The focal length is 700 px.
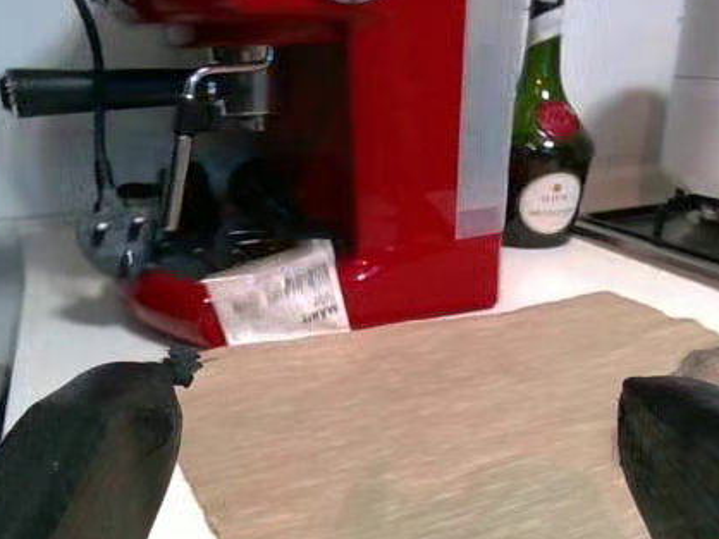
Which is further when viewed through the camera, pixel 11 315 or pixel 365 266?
pixel 11 315

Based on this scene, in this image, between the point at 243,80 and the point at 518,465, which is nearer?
the point at 518,465

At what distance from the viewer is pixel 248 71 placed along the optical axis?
0.431m

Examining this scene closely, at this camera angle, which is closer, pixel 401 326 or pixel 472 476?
pixel 472 476

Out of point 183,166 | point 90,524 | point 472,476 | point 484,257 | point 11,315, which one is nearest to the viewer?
point 90,524

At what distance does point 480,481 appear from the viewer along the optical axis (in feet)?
0.894

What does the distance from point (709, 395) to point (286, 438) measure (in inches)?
9.45

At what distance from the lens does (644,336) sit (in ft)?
1.375

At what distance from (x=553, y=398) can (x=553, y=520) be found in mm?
100

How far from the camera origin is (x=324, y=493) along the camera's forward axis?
0.265 metres

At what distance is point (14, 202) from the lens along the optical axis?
541 millimetres

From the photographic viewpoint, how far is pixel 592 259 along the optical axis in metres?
0.583

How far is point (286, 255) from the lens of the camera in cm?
41.5

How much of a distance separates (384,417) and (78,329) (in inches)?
8.80

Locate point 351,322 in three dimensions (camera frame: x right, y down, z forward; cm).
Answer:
(-0.5, 3.3, 42.6)

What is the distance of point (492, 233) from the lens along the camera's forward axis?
0.458m

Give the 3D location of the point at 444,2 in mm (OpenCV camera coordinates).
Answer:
(46, -146, 397)

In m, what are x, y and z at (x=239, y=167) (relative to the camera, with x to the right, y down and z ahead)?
(-0.092, -0.076, 0.539)

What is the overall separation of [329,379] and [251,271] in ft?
0.267

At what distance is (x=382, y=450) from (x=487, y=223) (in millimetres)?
204

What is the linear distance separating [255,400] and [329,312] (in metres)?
0.087

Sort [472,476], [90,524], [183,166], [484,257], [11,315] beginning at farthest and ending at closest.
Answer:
[11,315], [484,257], [183,166], [472,476], [90,524]

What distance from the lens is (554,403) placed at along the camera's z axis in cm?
33.7
